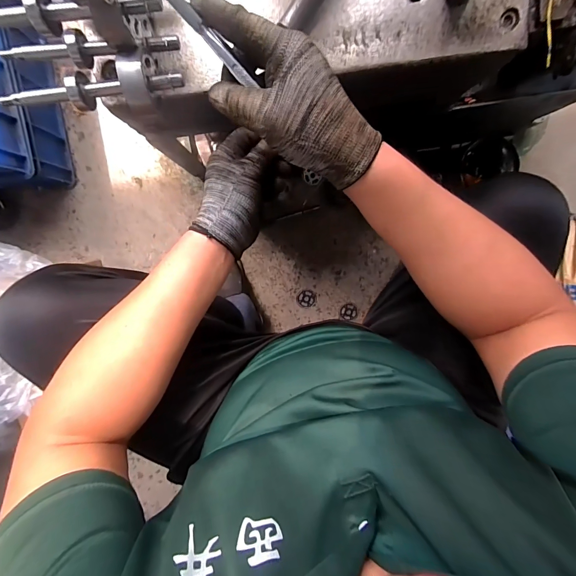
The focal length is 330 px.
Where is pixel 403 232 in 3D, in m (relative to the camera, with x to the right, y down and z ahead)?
(0.106, -0.051, 0.298)

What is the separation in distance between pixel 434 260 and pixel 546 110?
598 millimetres

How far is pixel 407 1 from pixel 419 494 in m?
0.46

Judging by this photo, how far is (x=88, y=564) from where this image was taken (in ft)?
0.71

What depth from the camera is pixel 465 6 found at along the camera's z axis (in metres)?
0.34

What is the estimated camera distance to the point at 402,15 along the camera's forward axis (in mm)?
340

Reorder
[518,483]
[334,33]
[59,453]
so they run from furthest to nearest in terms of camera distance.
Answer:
[334,33], [59,453], [518,483]

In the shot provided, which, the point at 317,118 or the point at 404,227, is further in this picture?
the point at 404,227

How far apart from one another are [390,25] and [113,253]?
2.386 ft

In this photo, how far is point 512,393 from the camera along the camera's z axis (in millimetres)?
281

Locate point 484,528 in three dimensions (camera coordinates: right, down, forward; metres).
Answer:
(0.121, 0.148, 0.200)

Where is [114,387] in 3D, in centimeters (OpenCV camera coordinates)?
(-16.2, 9.4, 30.5)

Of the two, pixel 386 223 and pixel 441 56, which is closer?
pixel 386 223

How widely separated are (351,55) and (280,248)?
0.50 meters

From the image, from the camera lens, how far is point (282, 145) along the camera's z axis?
0.26m

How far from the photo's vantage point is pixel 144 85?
27.2cm

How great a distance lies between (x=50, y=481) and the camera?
0.864 feet

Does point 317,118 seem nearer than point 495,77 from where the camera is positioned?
Yes

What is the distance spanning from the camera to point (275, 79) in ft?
0.80

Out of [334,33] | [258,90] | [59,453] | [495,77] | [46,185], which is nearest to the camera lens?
[258,90]

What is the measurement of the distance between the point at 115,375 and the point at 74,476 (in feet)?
0.27

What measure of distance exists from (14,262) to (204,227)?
550 mm

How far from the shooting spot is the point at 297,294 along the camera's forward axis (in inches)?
32.85
